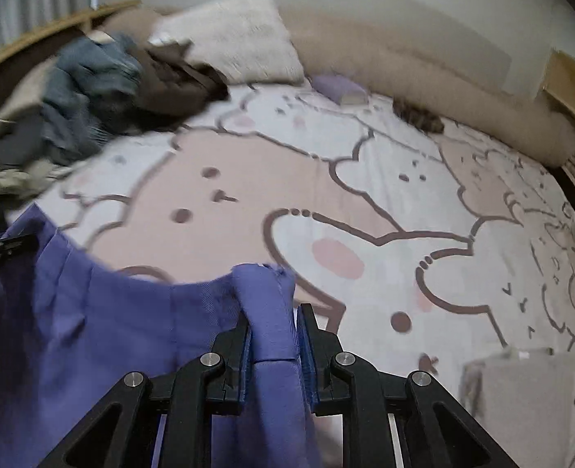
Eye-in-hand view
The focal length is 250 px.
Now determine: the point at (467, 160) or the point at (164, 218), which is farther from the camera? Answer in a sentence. The more distant is the point at (467, 160).
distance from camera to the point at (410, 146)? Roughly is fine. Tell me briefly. Somewhere near 46 centimeters.
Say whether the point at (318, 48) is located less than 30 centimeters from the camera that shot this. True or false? False.
